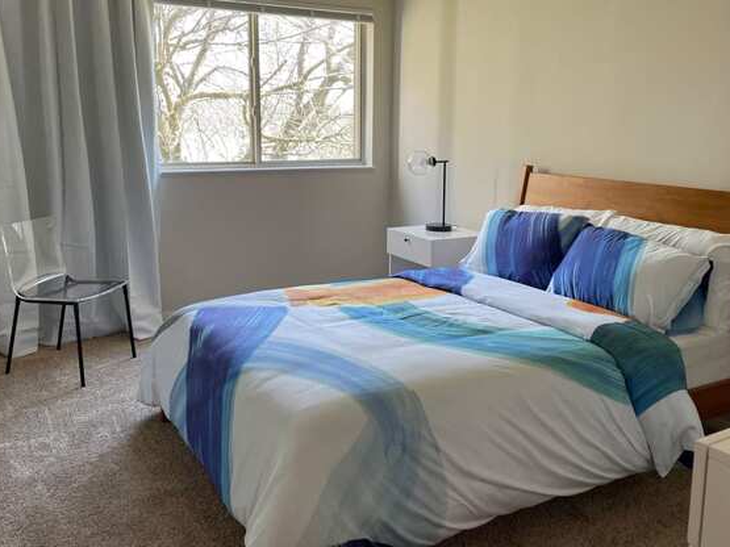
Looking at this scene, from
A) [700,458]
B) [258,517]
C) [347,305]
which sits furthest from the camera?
[347,305]

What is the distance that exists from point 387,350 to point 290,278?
2.51m

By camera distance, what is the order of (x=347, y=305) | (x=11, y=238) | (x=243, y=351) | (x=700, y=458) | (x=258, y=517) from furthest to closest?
(x=11, y=238)
(x=347, y=305)
(x=243, y=351)
(x=258, y=517)
(x=700, y=458)

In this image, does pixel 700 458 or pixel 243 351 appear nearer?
pixel 700 458

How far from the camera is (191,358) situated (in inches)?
96.8

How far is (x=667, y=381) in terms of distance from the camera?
2277 mm

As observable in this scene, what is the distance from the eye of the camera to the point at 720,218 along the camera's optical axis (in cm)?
271

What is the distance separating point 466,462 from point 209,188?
2822 mm

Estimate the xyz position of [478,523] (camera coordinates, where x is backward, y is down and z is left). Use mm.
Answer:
(-1992, 698, -315)

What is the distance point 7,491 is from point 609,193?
2.64 m

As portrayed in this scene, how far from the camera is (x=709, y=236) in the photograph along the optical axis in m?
2.64

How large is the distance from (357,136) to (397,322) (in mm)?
2571

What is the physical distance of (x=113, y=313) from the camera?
4119 millimetres

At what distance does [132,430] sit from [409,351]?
1.32m

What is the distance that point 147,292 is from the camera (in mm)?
4106

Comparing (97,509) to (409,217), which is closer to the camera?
(97,509)

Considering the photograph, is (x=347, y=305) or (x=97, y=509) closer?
(x=97, y=509)

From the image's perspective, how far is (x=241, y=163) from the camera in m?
4.45

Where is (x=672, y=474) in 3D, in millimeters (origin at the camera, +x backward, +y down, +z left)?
(-2489, 700, -1073)

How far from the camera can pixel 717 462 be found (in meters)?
1.23

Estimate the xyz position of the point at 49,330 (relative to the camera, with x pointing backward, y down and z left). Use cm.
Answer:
(-390, 31, 172)

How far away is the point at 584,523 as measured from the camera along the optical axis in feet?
7.20

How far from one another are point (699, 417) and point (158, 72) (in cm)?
334
